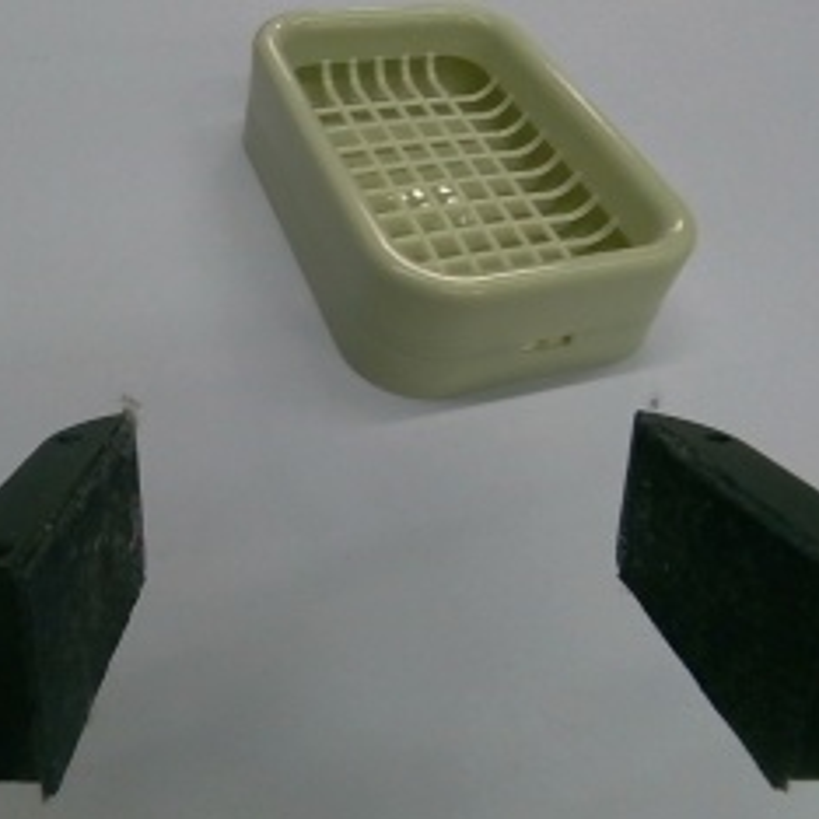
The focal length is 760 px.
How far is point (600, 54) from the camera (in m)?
0.294
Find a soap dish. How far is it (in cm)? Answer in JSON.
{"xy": [463, 194], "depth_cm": 20.3}
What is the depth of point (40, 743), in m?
0.071
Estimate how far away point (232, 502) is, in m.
0.158
